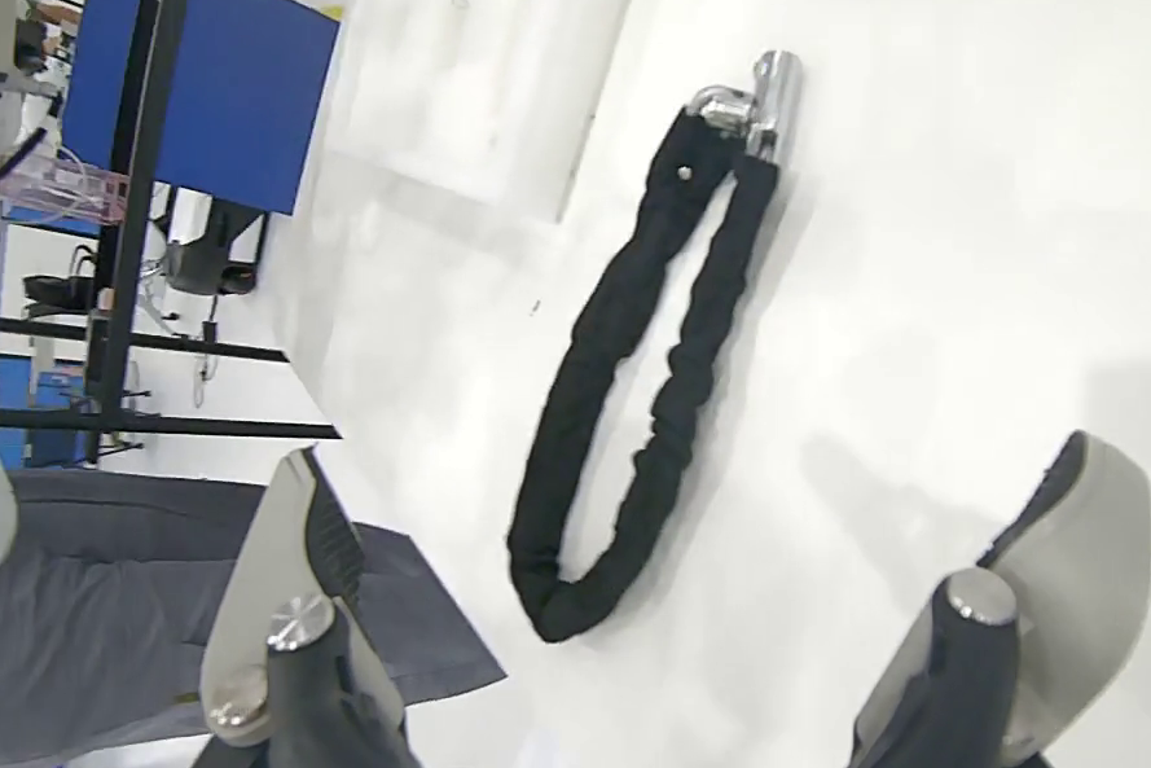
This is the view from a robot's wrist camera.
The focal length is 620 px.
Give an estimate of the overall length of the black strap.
0.263 meters

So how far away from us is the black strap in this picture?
0.282 meters

